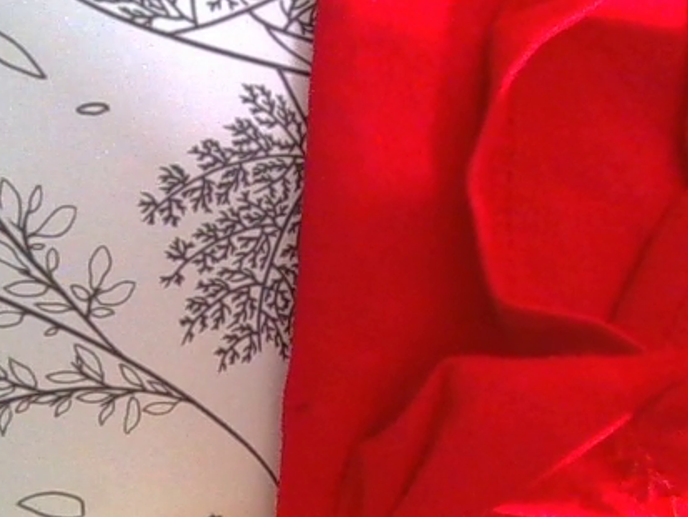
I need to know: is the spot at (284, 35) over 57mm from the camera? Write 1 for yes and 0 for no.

1

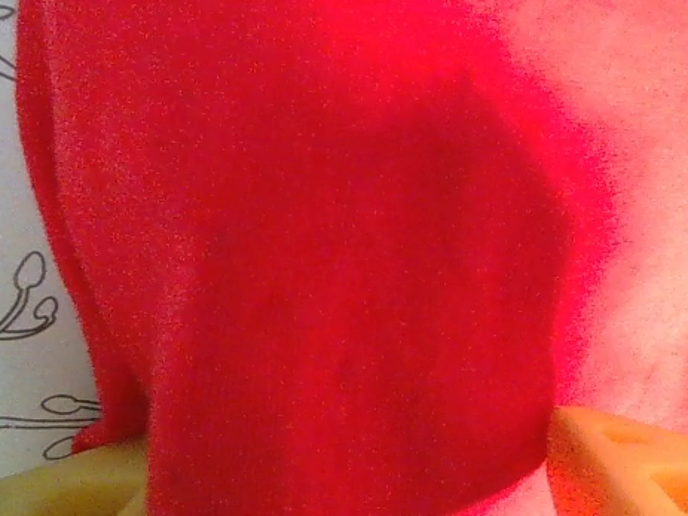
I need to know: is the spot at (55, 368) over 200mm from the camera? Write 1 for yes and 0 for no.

0

